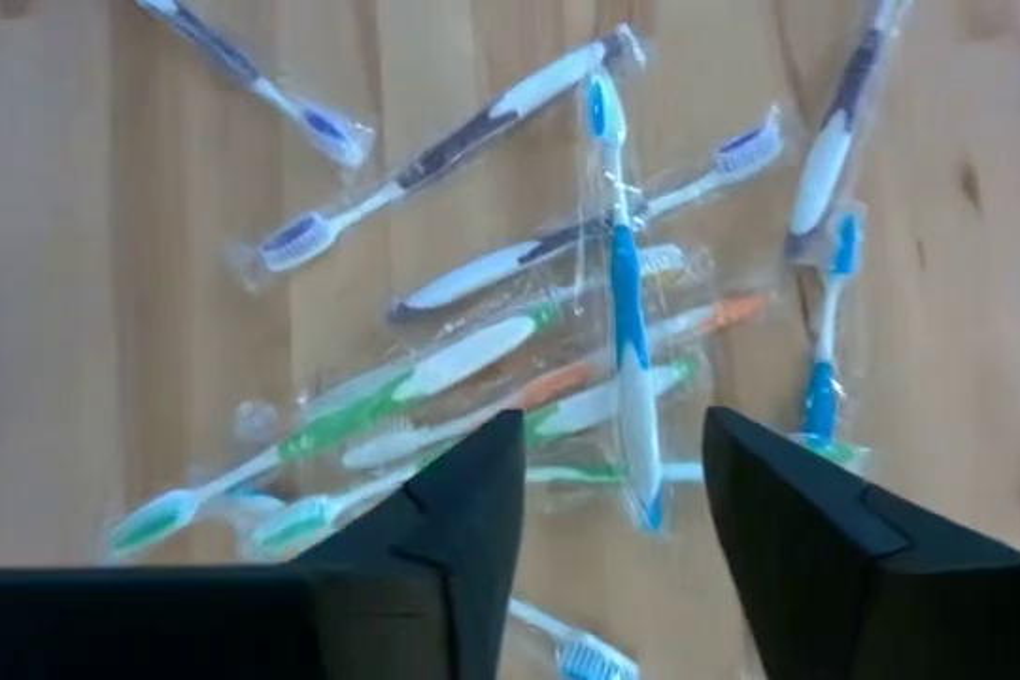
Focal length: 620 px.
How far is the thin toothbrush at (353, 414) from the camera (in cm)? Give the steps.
Real span ~ 18.6 cm
Edges: (108, 545), (557, 307)
Apparent span = sqrt((557 - 108)**2 + (545 - 307)**2) = 508 px
Distance from the camera = focal length * real span / apparent span = 620 * 18.6 / 508 = 22.7 cm
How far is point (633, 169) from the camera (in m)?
0.27
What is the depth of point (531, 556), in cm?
24.9
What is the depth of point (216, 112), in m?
0.28
